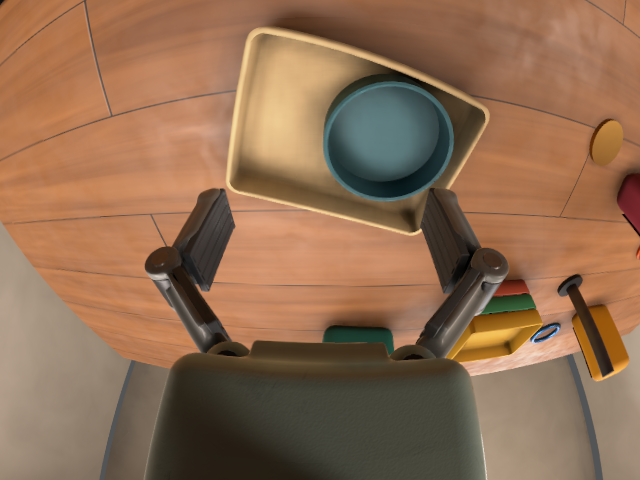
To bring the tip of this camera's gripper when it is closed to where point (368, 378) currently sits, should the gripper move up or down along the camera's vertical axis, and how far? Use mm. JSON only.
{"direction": "down", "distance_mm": 44}

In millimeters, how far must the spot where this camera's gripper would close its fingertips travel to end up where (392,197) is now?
84

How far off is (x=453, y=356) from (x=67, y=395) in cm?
210.4

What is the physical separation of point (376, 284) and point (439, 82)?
231 millimetres

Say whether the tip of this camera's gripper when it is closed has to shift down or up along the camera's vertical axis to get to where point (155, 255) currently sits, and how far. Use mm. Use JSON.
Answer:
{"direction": "down", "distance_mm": 22}

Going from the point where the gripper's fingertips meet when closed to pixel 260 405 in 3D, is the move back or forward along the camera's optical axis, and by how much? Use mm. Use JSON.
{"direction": "back", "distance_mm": 88}

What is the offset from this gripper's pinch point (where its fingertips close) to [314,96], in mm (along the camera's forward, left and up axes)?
(41, 7, 81)

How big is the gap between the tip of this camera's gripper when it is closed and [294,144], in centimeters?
9.0

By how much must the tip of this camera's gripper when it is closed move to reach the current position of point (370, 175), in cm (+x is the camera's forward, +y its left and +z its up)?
(8.0, -3.6, 3.4)

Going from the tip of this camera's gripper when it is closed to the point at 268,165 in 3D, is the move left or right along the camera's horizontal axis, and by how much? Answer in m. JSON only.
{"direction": "left", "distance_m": 0.044}

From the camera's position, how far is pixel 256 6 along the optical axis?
135 millimetres

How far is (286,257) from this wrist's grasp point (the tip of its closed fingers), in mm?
167

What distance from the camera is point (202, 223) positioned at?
0.110 m

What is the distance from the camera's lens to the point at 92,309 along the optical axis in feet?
1.421

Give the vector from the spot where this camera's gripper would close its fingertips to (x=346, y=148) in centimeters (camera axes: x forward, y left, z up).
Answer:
(6.5, -1.6, 5.1)

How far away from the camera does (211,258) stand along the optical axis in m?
0.115

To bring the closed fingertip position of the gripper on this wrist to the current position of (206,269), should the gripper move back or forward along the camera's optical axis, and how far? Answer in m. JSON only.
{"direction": "back", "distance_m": 0.025}

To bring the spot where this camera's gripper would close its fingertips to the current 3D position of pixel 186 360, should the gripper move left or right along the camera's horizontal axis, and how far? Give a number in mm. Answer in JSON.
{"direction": "left", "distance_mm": 33}

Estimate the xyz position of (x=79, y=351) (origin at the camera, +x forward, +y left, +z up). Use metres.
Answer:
(1.294, 1.586, -0.736)

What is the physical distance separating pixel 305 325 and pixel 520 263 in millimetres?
303
